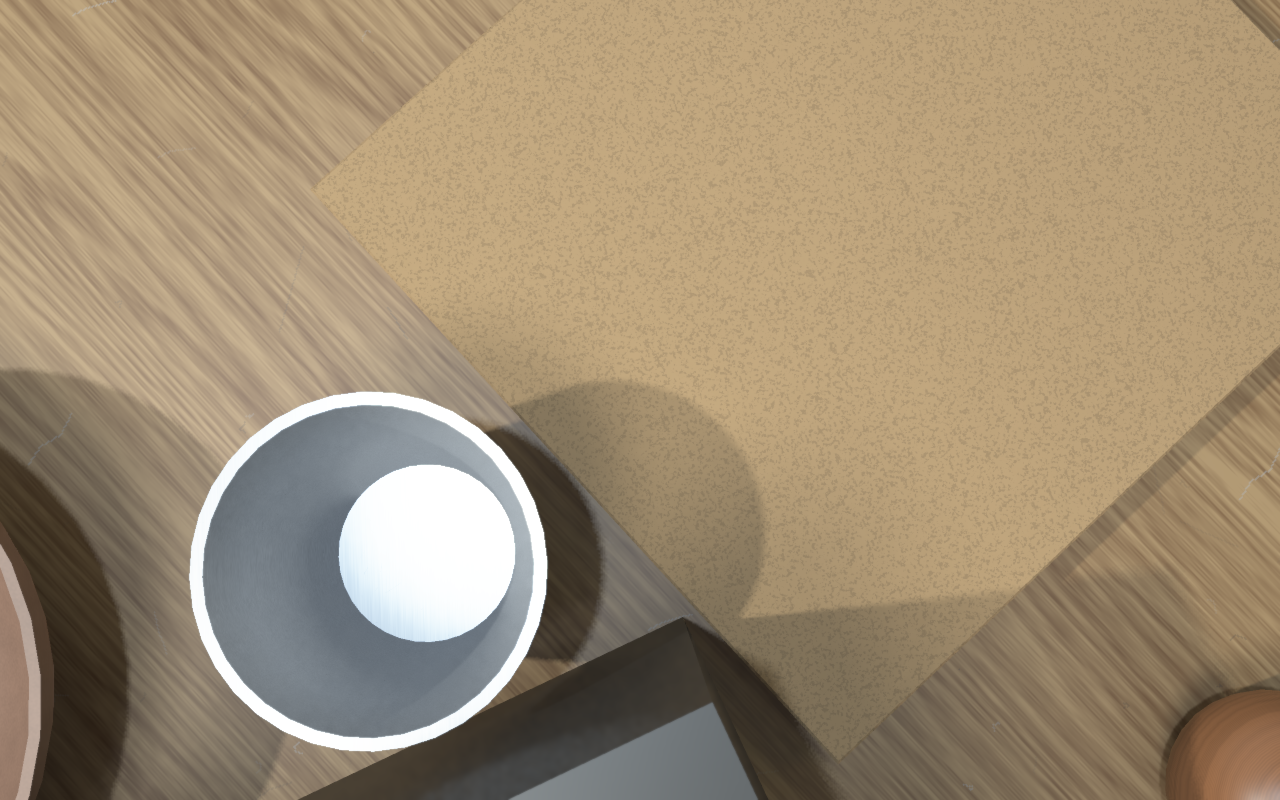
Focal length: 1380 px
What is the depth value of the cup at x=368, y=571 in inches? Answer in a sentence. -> The estimated depth of the cup at x=368, y=571 from the camera is 16.4 inches.
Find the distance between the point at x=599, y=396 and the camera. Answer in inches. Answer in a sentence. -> The point at x=599, y=396 is at a depth of 15.8 inches.
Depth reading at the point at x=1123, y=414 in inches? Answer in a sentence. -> Measured from the camera, the point at x=1123, y=414 is 15.8 inches away.
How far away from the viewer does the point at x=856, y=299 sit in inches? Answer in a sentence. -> In camera coordinates, the point at x=856, y=299 has a depth of 15.8 inches.
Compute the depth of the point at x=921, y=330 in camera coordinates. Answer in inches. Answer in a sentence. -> Along the camera's viewing axis, the point at x=921, y=330 is 15.8 inches out.
